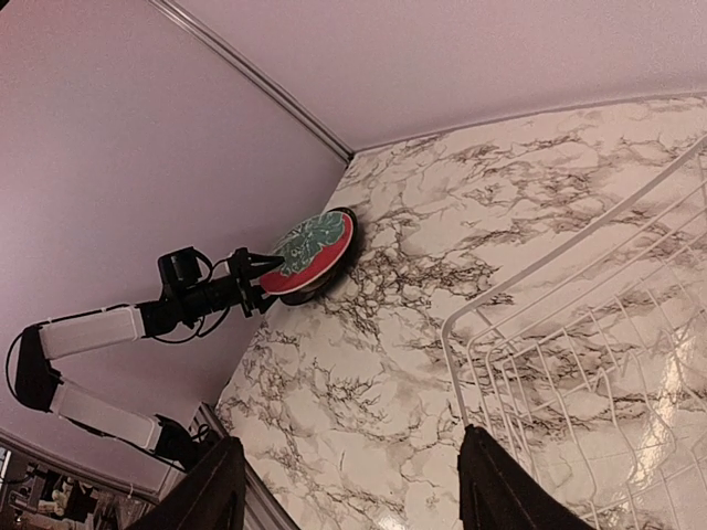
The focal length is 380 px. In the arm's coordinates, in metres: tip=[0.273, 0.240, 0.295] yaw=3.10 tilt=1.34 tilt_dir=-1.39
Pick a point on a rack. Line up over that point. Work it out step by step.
Rack: pixel (578, 358)
Where the gripper would land: (573, 498)
Gap right in the image ≈ 0.042 m
Gap up in the image ≈ 0.127 m
Image right, in the arm's axes = (cos(yaw), sin(yaw)) = (cos(3.10), sin(3.10)) = (-0.999, 0.042)
Image up, in the arm's axes = (-sin(yaw), cos(yaw)) = (-0.042, -0.999)
Move = gap right × image right + gap up × image up = 0.042 × (-0.999, 0.042) + 0.127 × (-0.042, -0.999) = (-0.047, -0.125) m
Goal = tip + move = (0.273, 0.240) + (-0.047, -0.125) = (0.226, 0.115) m
Length of the move = √((-0.047)² + (-0.125)²) = 0.134 m
Already lined up (within 0.02 m)? 0.134 ≥ 0.02, so no
